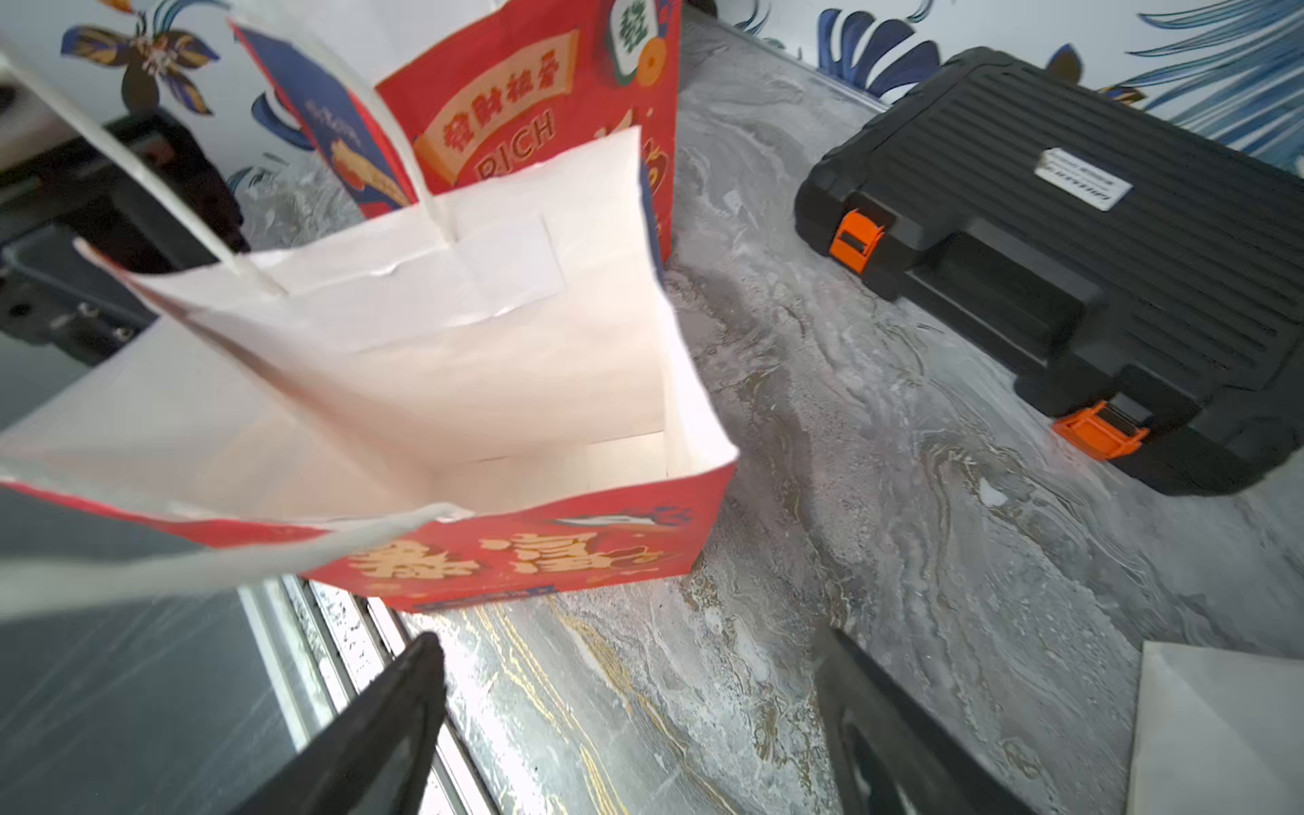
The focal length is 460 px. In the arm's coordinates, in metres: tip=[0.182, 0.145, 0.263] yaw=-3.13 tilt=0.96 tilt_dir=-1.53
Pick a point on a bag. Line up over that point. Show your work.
Bag: at (445, 363)
Where the gripper would land: (647, 662)
Error right in the picture ≈ -0.105 m
Error up in the picture ≈ 0.129 m
Picture right, in the arm's axes = (cos(yaw), sin(yaw)) = (cos(-3.13), sin(-3.13)) = (-1.000, -0.012)
Picture up, in the arm's axes = (-sin(yaw), cos(yaw)) = (0.012, -1.000)
Move = error right × picture right + error up × picture up = -0.105 × (-1.000, -0.012) + 0.129 × (0.012, -1.000) = (0.107, -0.128) m
New position = tip + move = (0.182, 0.145) + (0.107, -0.128) = (0.289, 0.017) m
Distance to move = √(0.107² + (-0.128)²) = 0.167 m
Lined up before moving (within 0.02 m)? 0.167 ≥ 0.02, so no
